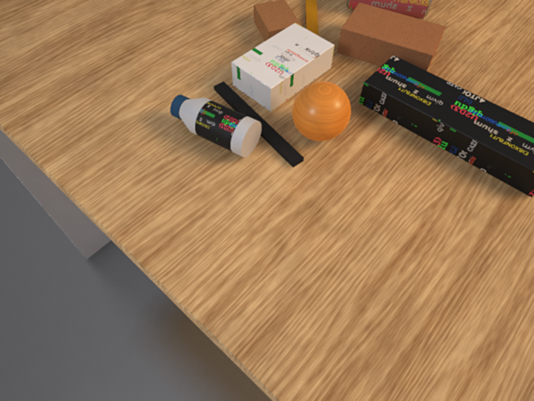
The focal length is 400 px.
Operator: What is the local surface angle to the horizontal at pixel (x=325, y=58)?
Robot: ~90°
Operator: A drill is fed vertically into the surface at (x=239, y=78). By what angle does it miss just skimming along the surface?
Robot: ~0°
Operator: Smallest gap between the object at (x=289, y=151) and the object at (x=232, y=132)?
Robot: ~0.8 cm
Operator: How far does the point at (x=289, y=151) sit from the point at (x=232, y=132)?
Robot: ~7.8 cm
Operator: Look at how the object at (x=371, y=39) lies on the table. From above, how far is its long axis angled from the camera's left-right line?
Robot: ~27°
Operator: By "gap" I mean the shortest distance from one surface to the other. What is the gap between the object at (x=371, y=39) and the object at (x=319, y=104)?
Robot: ~13.1 cm
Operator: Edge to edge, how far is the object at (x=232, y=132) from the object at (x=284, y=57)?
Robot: ~5.1 cm
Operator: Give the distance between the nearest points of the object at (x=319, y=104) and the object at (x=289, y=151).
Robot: ~1.9 cm
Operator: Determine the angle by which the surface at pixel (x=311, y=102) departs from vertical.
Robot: ~53°
